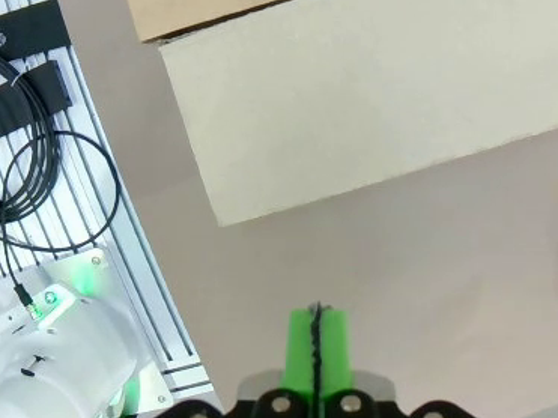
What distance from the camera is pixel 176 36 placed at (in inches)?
13.57

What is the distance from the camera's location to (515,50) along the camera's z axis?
32.1cm

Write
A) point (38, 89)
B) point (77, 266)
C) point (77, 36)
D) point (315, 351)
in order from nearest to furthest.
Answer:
point (315, 351), point (77, 36), point (38, 89), point (77, 266)

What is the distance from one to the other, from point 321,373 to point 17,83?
1.861 ft

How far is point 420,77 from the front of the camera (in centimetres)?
33.0

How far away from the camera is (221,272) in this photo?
0.48 meters

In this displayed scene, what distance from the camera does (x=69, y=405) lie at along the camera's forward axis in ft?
1.63

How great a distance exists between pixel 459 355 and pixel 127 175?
14.24 inches

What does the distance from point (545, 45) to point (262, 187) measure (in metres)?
0.21

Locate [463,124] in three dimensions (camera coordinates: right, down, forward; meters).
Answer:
(0.120, -0.055, 0.333)

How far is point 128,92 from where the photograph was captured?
44.4cm

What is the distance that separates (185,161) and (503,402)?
1.341ft

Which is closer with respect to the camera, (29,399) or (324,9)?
(324,9)

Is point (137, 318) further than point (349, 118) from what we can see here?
Yes

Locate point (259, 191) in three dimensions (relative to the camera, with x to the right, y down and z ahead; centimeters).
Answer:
(-1.3, -1.1, 35.2)

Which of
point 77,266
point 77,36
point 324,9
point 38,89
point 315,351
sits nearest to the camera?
point 315,351

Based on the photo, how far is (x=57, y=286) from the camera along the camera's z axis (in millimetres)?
629

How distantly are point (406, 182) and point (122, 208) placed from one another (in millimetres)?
342

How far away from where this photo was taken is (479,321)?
49.0 centimetres

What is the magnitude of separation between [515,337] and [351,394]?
1.464 ft

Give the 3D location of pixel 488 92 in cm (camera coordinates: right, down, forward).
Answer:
(13.7, -7.6, 32.8)

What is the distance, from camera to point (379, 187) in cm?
46.0

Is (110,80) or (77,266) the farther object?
(77,266)
